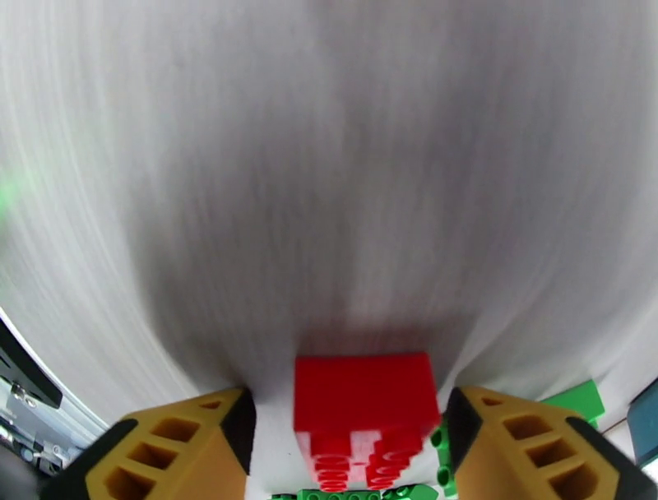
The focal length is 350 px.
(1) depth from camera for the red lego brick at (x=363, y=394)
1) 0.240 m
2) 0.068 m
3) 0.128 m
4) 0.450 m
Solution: 2) 0.068 m
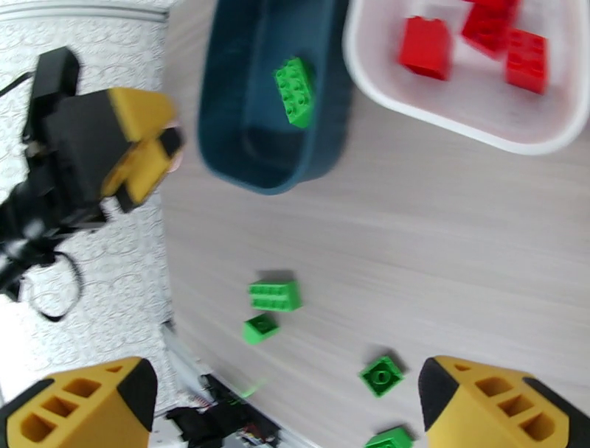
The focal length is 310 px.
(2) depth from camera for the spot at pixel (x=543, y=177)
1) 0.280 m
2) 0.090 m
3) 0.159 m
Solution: 3) 0.159 m
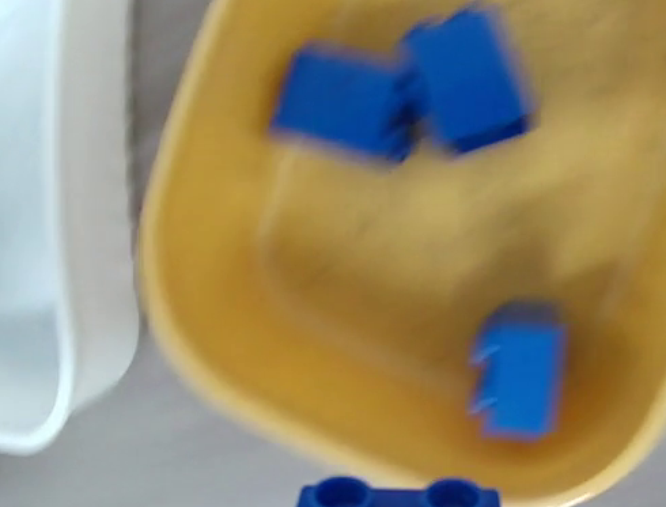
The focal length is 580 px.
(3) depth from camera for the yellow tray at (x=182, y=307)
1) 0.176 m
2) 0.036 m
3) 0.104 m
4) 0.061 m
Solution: 1) 0.176 m
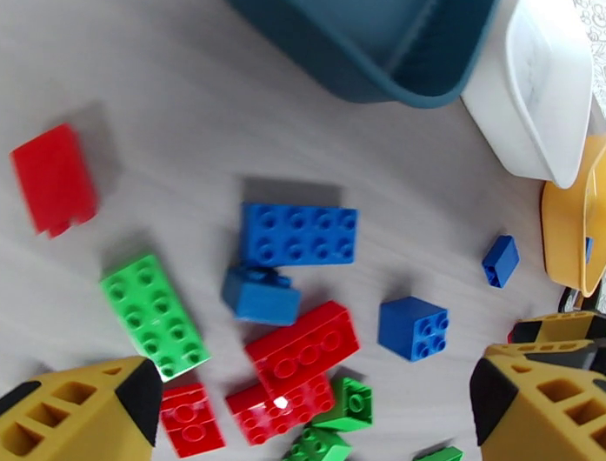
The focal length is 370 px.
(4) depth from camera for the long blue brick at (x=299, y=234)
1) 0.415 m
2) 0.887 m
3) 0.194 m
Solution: 3) 0.194 m
